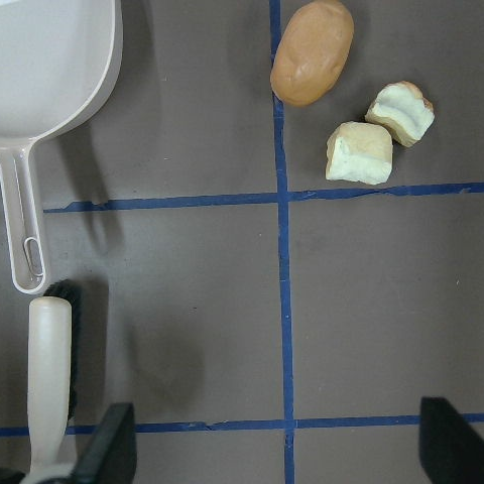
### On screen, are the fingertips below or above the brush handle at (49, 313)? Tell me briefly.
In the camera image, the fingertips are below the brush handle at (49, 313).

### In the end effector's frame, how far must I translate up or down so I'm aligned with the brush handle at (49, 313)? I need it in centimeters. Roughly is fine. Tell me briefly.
Go 4cm down.

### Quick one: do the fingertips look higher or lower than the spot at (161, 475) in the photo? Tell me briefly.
In the photo, the fingertips appear higher than the spot at (161, 475).

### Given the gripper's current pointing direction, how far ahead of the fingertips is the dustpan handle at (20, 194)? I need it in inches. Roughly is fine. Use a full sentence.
Moving straight along its axis, the tool tip reaches the level of the dustpan handle at (20, 194) after 10in.

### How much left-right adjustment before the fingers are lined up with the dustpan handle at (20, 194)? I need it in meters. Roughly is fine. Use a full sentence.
Lining my fingers up with the dustpan handle at (20, 194) takes a sideways move of 0.20m to the left.

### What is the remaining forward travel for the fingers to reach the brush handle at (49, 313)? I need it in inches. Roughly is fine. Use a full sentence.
The forward offset of the brush handle at (49, 313) from the gripper's fingertips along the approach axis is 10in.

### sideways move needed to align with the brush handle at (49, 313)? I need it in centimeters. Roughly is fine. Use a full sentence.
Relative to the jaws, the side-to-side position of the brush handle at (49, 313) is 18cm to the left.

